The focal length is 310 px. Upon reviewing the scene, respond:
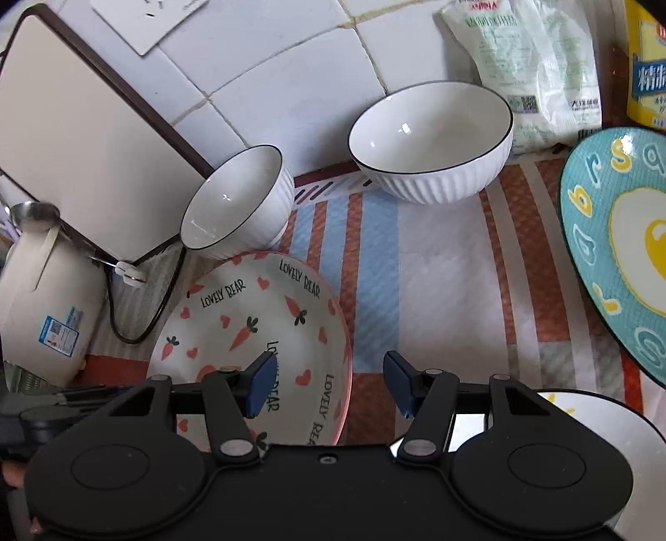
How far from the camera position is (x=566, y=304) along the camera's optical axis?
0.159 m

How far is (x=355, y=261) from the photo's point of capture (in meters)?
0.241

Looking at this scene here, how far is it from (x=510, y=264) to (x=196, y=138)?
311 millimetres

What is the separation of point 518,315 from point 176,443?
0.633 ft

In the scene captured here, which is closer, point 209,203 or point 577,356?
point 577,356

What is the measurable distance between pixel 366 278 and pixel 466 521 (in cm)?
20.2

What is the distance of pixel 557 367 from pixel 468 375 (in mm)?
58

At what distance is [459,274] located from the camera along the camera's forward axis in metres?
0.202

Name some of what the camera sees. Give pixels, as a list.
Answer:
- cream kettle (42,312)
- blue egg-pattern plate (620,250)

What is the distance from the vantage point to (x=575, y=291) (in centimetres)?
15.8

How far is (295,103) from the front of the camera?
0.241 metres

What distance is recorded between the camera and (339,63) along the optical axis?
0.652 feet

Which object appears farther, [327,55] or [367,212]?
[367,212]

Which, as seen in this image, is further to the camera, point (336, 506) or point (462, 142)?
point (462, 142)

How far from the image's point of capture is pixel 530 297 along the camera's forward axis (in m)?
0.173

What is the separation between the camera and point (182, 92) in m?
0.222

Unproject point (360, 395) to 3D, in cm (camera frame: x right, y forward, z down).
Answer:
(1.9, 19.0, 6.5)

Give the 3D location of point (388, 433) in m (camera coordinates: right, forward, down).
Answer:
(0.035, 0.172, 0.085)
